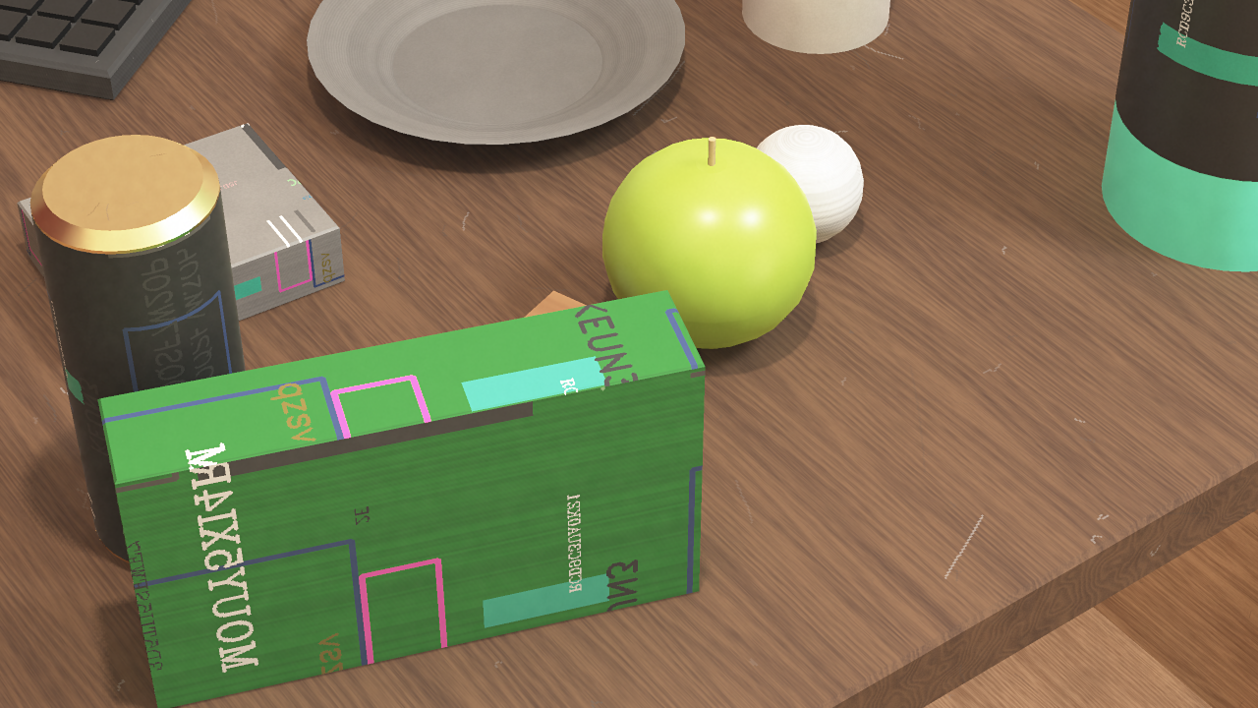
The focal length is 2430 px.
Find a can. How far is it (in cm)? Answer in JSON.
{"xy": [133, 284], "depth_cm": 67.6}
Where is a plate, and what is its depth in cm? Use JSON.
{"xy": [494, 63], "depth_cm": 96.0}
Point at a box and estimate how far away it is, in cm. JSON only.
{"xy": [410, 495], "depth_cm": 68.7}
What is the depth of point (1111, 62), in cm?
96.7
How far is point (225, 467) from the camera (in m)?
0.660
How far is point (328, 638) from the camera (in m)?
0.714
